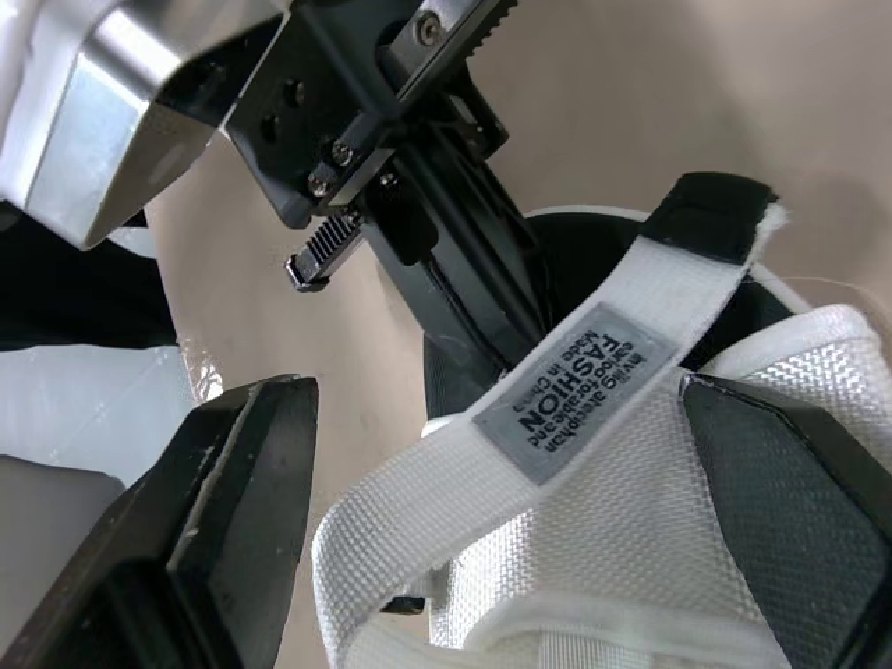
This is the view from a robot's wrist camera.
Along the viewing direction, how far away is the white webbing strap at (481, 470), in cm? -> 9.1 centimetres
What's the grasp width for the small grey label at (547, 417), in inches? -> 0.6 inches
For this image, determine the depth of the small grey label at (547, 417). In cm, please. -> 9.5 centimetres
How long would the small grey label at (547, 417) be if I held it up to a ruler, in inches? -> 1.3 inches
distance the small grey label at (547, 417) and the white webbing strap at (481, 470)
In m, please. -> 0.015 metres
